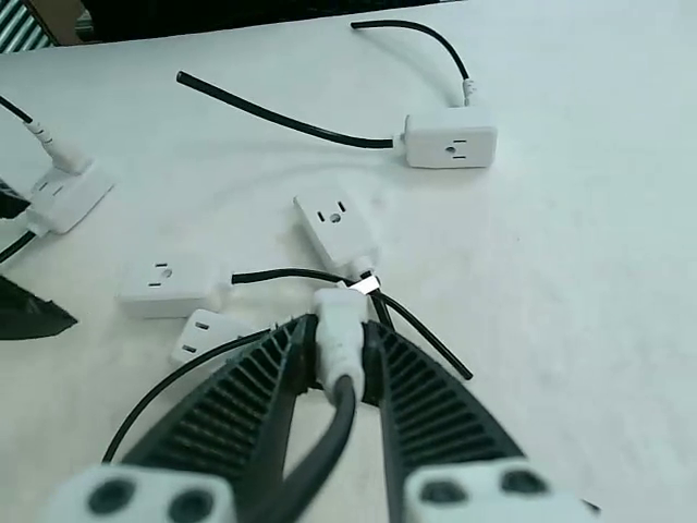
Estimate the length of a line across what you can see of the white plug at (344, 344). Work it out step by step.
True size ≈ 1.3 cm
Opposite edges: (316, 346), (363, 344)
Size in the image = √((363 − 316)² + (346 − 344)²) = 47 px
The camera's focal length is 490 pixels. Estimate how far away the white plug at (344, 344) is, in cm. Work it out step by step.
Distance from the camera = focal length × true size ÷ size in the image = 490 × 1.3 ÷ 47 = 13.6 cm
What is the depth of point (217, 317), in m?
0.237
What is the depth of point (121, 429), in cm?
21.9
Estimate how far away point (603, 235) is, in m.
0.258
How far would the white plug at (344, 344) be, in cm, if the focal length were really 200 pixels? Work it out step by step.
Distance from the camera = focal length × true size ÷ size in the image = 200 × 1.3 ÷ 47 = 5.5 cm
